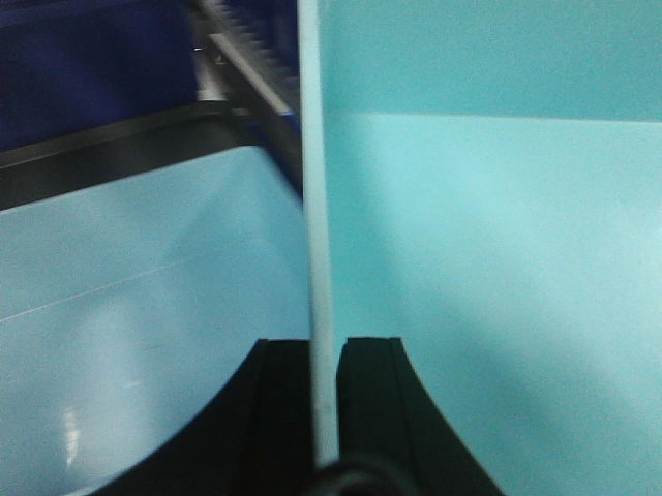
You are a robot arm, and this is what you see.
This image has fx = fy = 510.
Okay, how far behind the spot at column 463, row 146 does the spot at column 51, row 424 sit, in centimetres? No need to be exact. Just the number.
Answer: 15
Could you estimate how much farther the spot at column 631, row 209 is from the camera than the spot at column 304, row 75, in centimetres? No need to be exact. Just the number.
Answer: 8
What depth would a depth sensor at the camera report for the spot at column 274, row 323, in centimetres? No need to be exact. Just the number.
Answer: 41
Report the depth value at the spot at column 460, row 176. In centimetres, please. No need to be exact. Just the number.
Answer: 21
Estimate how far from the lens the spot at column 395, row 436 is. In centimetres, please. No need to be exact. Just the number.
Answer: 8
